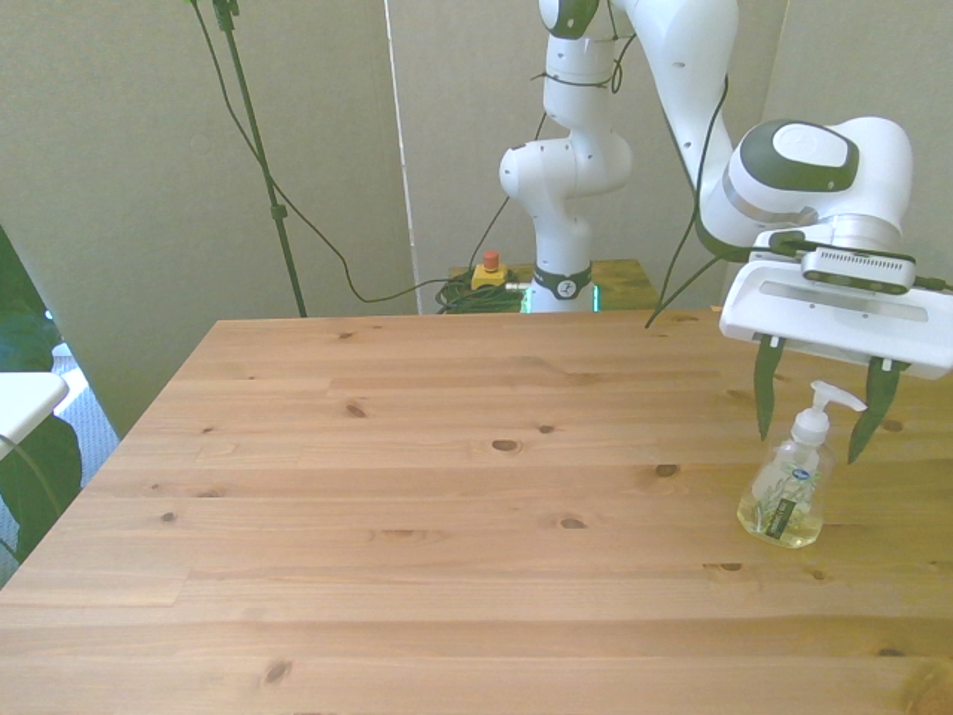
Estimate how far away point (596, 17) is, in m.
0.778
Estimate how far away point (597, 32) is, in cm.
80.9
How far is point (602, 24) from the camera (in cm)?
79.2
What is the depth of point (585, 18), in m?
0.770
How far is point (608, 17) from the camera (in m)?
0.780
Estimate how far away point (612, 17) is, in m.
0.782
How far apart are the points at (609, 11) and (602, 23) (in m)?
0.021
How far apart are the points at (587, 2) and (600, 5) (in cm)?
2.3
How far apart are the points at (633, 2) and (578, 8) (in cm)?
9.0
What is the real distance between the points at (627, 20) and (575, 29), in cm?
7.2
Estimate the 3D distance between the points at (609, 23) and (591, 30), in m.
0.025
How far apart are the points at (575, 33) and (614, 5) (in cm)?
6.3
